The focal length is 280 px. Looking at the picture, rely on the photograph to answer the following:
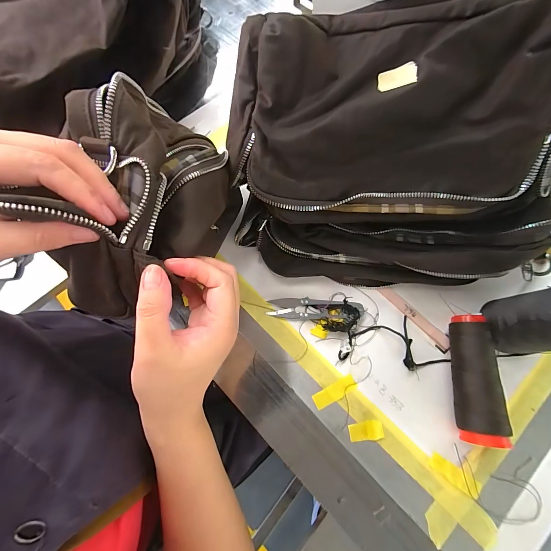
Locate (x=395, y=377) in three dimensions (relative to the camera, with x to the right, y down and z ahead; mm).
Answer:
(124, 106, 289)

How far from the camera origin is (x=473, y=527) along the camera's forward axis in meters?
0.246

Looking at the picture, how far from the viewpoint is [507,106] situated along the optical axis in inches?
7.93

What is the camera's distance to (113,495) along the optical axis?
175 millimetres

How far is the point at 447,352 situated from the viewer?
0.963 feet

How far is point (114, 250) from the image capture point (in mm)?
182

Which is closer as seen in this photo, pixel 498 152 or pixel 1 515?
pixel 1 515

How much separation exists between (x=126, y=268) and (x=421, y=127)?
252mm

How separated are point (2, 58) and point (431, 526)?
0.566m

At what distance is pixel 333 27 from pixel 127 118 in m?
0.176

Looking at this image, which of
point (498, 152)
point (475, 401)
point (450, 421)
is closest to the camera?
point (498, 152)

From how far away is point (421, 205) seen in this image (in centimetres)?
24.3

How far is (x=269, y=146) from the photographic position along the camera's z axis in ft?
0.746

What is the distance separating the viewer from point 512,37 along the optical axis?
7.36 inches

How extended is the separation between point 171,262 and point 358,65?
0.207 meters

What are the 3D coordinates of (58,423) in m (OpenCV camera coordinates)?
(-0.151, 0.103, 0.194)

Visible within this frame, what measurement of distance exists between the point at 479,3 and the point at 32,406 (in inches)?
16.63

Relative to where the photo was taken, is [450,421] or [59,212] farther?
[450,421]

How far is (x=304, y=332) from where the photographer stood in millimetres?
304

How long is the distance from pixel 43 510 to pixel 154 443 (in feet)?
0.198

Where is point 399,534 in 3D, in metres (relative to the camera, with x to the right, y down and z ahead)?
(0.110, 0.230, 0.247)

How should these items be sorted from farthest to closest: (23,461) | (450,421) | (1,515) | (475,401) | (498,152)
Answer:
(450,421), (475,401), (498,152), (23,461), (1,515)
